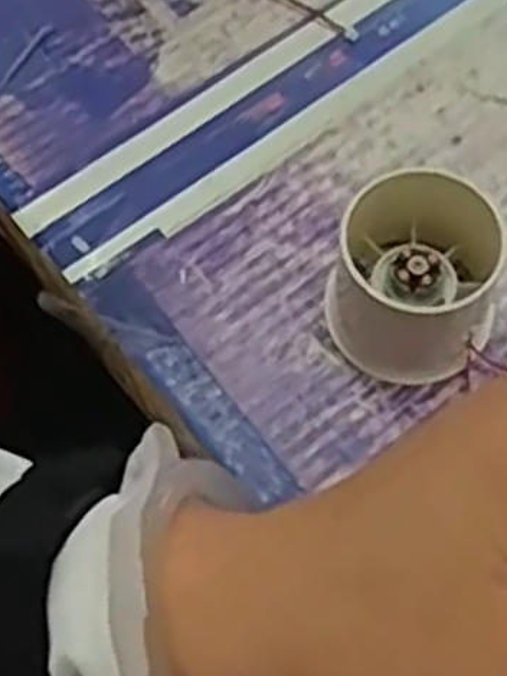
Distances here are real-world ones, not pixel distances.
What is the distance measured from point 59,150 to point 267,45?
0.302 feet

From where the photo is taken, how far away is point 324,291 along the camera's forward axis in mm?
382

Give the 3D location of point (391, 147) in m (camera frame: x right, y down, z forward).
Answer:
(0.051, -0.071, 0.409)

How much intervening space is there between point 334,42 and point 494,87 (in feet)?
0.212

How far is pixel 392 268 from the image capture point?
14.13 inches

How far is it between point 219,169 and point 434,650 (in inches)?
9.20

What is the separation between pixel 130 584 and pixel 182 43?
0.258 m

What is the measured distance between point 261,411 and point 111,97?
14.2 cm

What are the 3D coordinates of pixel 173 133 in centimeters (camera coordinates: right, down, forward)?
(-3.0, -7.8, 41.7)

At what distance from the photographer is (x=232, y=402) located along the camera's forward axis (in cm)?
37.1

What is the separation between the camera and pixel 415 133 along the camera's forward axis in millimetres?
412

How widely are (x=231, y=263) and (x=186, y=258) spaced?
0.052 ft

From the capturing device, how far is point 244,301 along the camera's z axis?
1.268 feet

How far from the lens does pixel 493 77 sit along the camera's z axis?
0.420m

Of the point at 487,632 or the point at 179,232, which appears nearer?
the point at 487,632

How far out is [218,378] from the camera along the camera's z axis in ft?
1.231

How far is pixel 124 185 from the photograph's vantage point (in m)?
0.406

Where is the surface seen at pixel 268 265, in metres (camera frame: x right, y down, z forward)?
(0.006, -0.026, 0.392)

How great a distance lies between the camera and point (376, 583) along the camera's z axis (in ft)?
0.717
